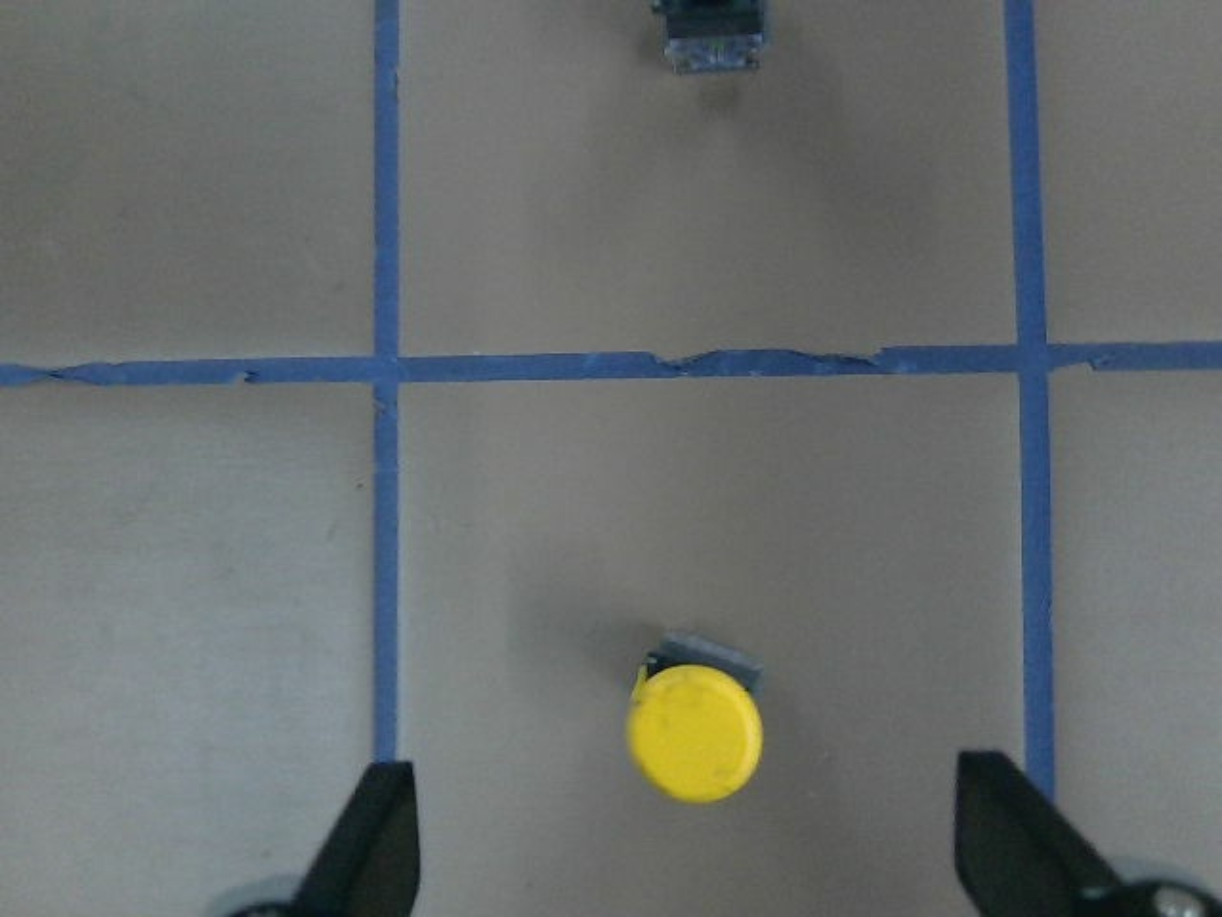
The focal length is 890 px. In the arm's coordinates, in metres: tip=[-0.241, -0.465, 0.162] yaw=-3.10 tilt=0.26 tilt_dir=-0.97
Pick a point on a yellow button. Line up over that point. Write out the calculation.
Yellow button: pixel (694, 721)
Where the gripper would land: (708, 684)
Offset right in the image ≈ -0.004 m
Offset up in the image ≈ -0.012 m
Image right, in the arm's axes = (cos(yaw), sin(yaw)) = (cos(-3.10), sin(-3.10)) = (-0.999, -0.042)
Image up, in the arm's axes = (-sin(yaw), cos(yaw)) = (0.042, -0.999)
Move = offset right * image right + offset up * image up = -0.004 * (-0.999, -0.042) + (-0.012) * (0.042, -0.999) = (0.003, 0.012) m
Goal = tip + move = (-0.241, -0.465) + (0.003, 0.012) = (-0.238, -0.453) m
Distance to move = sqrt(0.003^2 + 0.012^2) = 0.012 m
Lined up before the move (within 0.02 m)? 0.012 < 0.02, so yes
